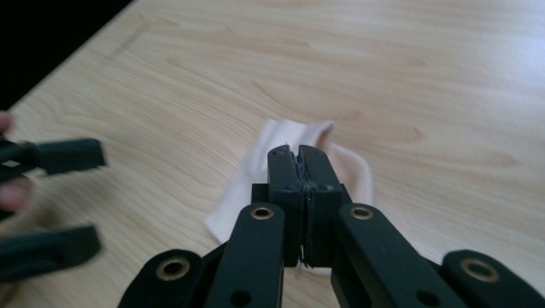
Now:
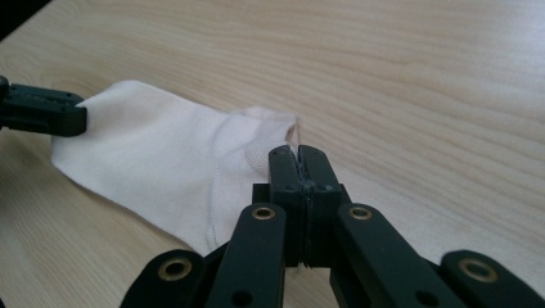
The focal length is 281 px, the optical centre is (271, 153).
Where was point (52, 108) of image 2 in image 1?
moved
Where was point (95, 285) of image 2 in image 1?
out of view
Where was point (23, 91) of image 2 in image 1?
moved
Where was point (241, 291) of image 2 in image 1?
on the gripper
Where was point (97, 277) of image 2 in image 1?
out of view
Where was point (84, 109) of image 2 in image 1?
moved
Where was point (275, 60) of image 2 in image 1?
hidden
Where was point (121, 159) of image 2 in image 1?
out of view
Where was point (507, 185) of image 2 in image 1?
out of view
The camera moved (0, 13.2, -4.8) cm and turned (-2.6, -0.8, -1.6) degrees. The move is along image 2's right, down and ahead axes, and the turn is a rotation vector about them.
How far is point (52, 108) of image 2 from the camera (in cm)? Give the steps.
In image 1: it moved, so can't triangulate
Depth ~ 17.1 cm
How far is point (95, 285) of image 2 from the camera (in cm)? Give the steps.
In image 1: out of view, so can't triangulate
Depth ~ 15.6 cm
